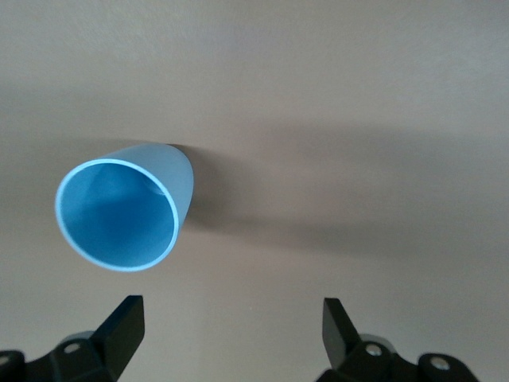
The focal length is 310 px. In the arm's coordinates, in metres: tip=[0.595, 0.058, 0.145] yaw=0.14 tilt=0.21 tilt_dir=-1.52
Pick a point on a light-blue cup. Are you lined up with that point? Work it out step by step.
Light-blue cup: pixel (122, 202)
Going straight down, the gripper lands at: (246, 204)
Offset right in the picture ≈ -0.102 m
Offset up in the picture ≈ 0.018 m
Picture right, in the arm's axes = (cos(yaw), sin(yaw)) = (cos(0.14), sin(0.14)) = (0.990, 0.140)
Picture up, in the arm's axes = (-sin(yaw), cos(yaw)) = (-0.140, 0.990)
Move = offset right · picture right + offset up · picture up = -0.102 · (0.990, 0.140) + 0.018 · (-0.140, 0.990) = (-0.103, 0.004) m
New position = tip + move = (0.595, 0.058) + (-0.103, 0.004) = (0.492, 0.062) m
Length of the move = √((-0.103)² + 0.004²) = 0.103 m
Lined up (within 0.02 m)? 0.103 ≥ 0.02, so no
